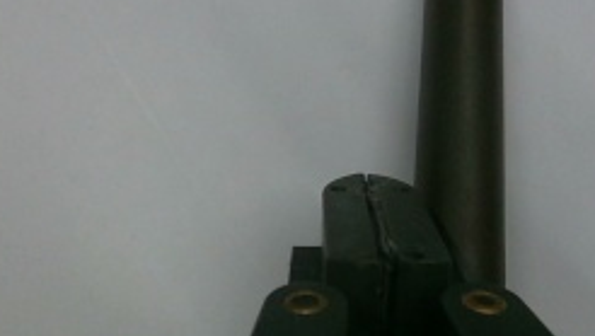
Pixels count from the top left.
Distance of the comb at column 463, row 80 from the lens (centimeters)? 12 centimeters
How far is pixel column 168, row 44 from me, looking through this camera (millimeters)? 137 millimeters
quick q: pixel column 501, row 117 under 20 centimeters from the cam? yes
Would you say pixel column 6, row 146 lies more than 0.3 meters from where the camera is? no
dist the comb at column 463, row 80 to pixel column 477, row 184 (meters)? 0.04 meters
